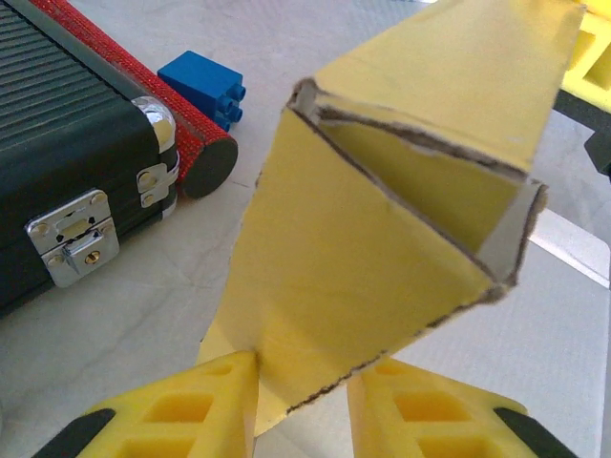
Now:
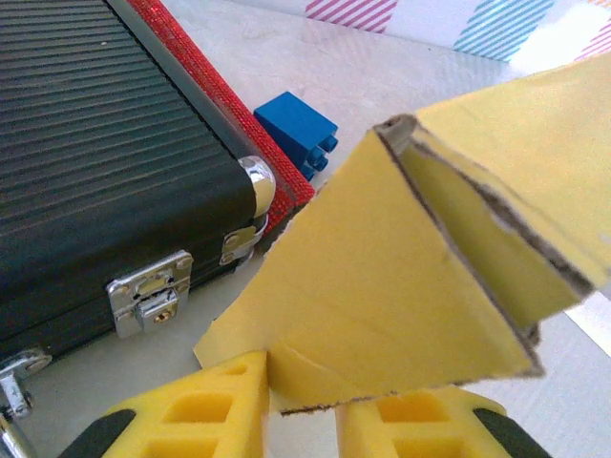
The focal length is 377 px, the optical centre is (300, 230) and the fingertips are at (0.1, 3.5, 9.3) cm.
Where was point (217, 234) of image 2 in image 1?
[127, 171]
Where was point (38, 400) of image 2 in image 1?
out of view
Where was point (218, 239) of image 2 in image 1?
[130, 177]
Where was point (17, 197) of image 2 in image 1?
out of view
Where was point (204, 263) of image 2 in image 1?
[124, 206]
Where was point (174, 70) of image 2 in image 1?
[60, 35]
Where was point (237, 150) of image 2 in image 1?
[130, 93]
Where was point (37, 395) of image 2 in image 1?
out of view
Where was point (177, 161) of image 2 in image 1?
[70, 109]
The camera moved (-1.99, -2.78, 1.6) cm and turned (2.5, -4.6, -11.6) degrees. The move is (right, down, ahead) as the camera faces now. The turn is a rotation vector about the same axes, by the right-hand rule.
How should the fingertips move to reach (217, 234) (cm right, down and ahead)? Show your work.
Same point in image 1: (127, 171)
Lens distortion: small
Without the rotation = (127, 171) rotated by (-2.5, 4.6, 11.6) degrees = (176, 160)
Disparity in y = 160 - 234 = -74 px
Pixels from centre = 160 - 230 = -70 px
Depth = (focal length * move down - pixels from centre * move ahead) / disparity = (377 * (-2.78) - (-70) * 1.6) / (-74) = (-1048.06 - (-112)) / (-74) = -936.06 / (-74) = 12.6 cm
Right of the camera = (x - centre x) * depth / focal length = (217 - 300) * 12.6 / 377 = -2.8 cm
Down from the camera = (y - centre y) * depth / focal length = (234 - 230) * 12.6 / 377 = 0.1 cm
From the fingertips = (right, down, depth) - fingertips = (-2.8, 0.1, 12.6) - (0.1, 3.5, 9.3) = (-2.9, -3.4, 3.3) cm
Is that point where the fingertips would close? no
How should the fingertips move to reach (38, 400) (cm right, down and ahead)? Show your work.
Same point in image 1: out of view, so can't triangulate
Depth ~ 12.6 cm
Right of the camera ~ -8.9 cm
Down from the camera ~ 5.8 cm
From the fingertips = (right, down, depth) - fingertips = (-8.9, 5.8, 12.6) - (0.1, 3.5, 9.3) = (-9.0, 2.3, 3.3) cm
Is that point where the fingertips would close? no
